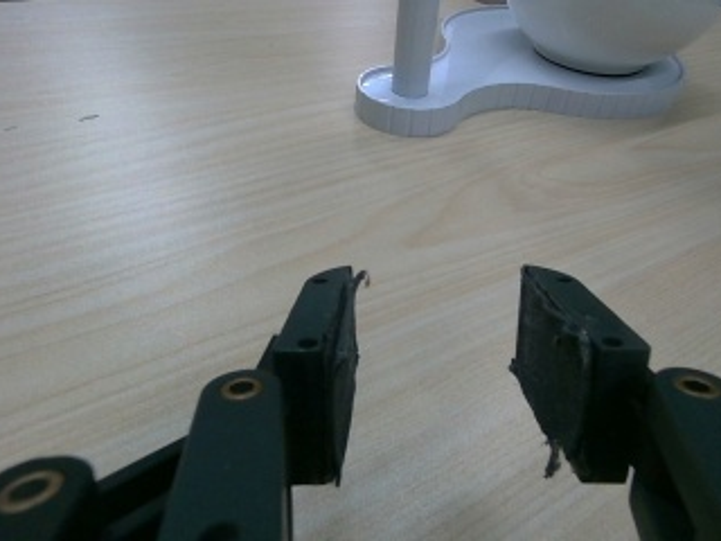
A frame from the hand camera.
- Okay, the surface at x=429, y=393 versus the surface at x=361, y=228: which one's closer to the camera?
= surface at x=429, y=393
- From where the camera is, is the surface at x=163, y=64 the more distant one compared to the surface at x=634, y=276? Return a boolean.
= True
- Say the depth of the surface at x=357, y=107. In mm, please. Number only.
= 262
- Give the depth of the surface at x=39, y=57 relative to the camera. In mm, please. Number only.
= 296
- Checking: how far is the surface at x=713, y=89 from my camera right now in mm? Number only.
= 327
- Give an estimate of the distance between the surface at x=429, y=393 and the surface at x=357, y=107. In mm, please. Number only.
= 174
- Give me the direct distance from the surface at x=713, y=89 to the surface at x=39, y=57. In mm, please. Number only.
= 437
